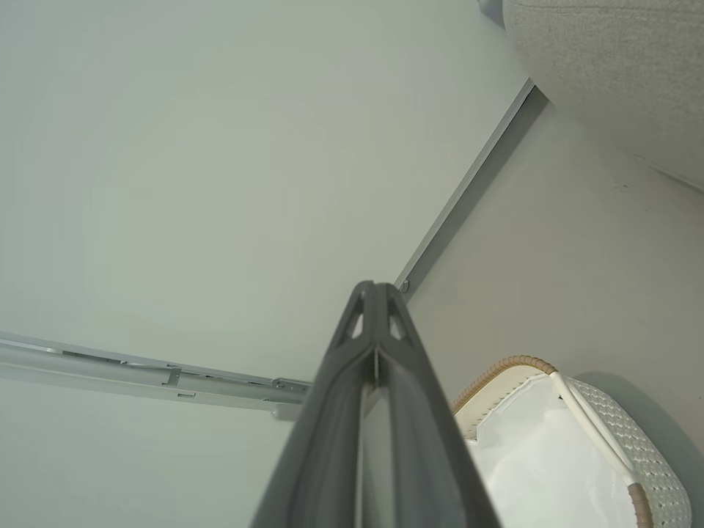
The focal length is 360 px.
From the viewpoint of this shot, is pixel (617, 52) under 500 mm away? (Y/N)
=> Y
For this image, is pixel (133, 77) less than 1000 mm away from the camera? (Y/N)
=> Y
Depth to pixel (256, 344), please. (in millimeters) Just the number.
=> 906
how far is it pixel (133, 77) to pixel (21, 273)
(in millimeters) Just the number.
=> 451
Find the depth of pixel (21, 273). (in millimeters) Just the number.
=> 690
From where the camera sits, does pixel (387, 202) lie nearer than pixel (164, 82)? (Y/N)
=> N
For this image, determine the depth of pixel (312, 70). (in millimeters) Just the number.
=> 576
